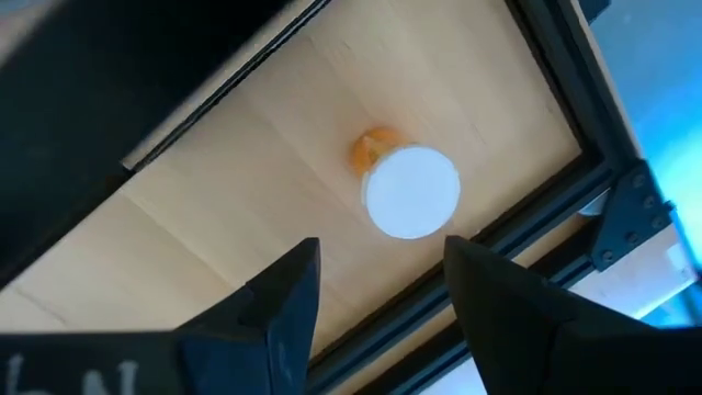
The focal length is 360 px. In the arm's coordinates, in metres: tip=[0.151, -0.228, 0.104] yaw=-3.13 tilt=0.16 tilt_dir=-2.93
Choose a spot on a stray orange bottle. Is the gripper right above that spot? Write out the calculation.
Stray orange bottle: at (406, 192)
Spot straight below the gripper: (336, 165)
Offset right in the image: about 0.022 m
Offset up in the image: about 0.005 m, ignoring height (the point only appears below the landing spot because of the viewpoint)
Image right, in the arm's axes = (cos(yaw), sin(yaw)) = (cos(-3.13), sin(-3.13)) = (-1.000, -0.012)
Image up, in the arm's axes = (-sin(yaw), cos(yaw)) = (0.012, -1.000)
Move = offset right * image right + offset up * image up = 0.022 * (-1.000, -0.012) + 0.005 * (0.012, -1.000) = (-0.022, -0.005) m
Goal = tip + move = (0.151, -0.228) + (-0.022, -0.005) = (0.129, -0.233) m
Distance to move = sqrt((-0.022)^2 + (-0.005)^2) = 0.023 m
Lined up (within 0.02 m)? 0.023 >= 0.02, so no
